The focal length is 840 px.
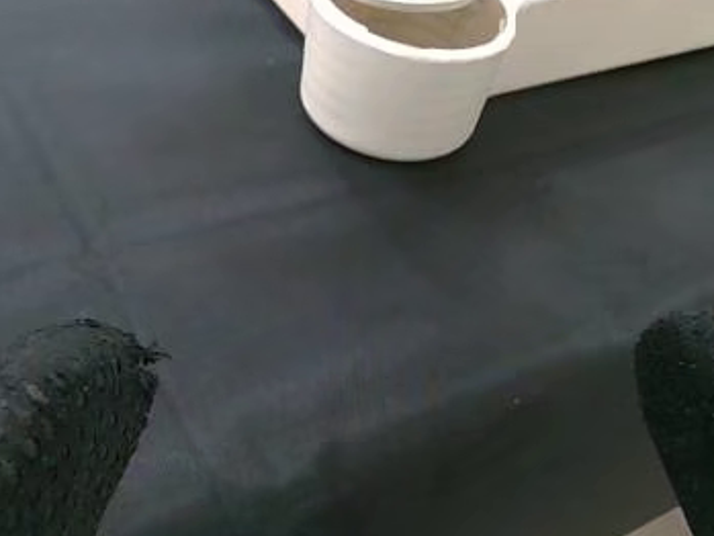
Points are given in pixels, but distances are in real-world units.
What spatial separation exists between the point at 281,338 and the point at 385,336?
0.086 feet

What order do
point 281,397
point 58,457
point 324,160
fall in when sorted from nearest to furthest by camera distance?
point 58,457, point 281,397, point 324,160

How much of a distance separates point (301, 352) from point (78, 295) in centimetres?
5.4

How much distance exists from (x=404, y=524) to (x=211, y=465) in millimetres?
53

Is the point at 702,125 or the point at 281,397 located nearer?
the point at 281,397

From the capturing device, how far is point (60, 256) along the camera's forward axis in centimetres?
20.1

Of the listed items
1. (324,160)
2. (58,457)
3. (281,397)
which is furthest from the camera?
(324,160)

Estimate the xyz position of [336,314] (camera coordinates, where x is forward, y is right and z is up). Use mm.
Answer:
(207, -5, -12)

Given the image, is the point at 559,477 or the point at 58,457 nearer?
the point at 58,457

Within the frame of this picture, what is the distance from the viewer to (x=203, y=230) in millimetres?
217

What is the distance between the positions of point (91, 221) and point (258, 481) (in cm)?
8.1

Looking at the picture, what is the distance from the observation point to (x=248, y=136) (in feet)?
0.800

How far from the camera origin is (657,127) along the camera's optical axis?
28.7 cm

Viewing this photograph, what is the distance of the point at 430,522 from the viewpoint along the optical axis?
20.6 cm

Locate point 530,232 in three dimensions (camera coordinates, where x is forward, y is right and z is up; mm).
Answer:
(239, 49, 10)

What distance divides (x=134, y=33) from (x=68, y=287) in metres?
0.109

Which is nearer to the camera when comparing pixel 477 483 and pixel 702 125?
pixel 477 483

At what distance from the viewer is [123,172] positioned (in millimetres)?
225

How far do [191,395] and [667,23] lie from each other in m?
0.207

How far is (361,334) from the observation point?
20.5 centimetres

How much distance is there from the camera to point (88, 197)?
0.710 ft

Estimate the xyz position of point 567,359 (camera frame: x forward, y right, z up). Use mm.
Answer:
(215, 54, -24)

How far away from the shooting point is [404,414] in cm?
19.6
